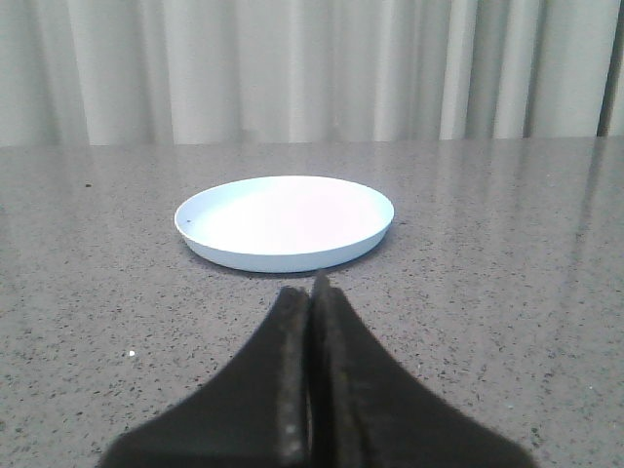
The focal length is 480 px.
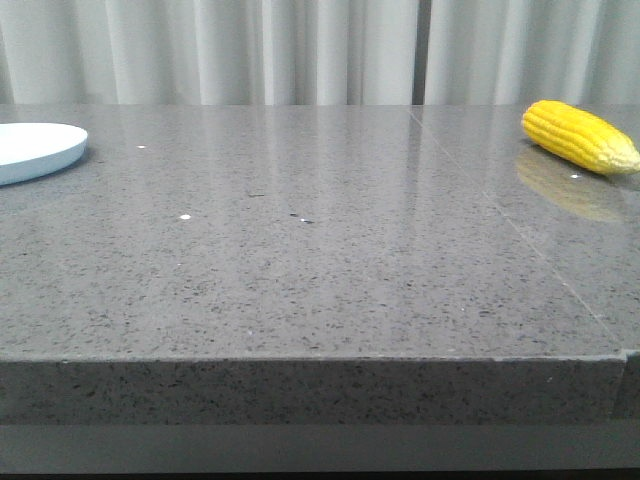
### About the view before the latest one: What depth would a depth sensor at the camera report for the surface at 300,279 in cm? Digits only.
33.8

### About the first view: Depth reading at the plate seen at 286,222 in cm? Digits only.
43.2

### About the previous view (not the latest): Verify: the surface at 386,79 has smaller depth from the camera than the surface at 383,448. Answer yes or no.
No.

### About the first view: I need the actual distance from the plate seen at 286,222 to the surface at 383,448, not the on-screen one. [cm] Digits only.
37.7

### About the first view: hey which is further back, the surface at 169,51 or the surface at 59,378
surface at 169,51

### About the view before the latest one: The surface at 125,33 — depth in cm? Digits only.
70.2

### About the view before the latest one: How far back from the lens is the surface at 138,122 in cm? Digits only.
75.2

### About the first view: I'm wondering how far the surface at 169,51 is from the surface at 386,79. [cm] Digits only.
31.9

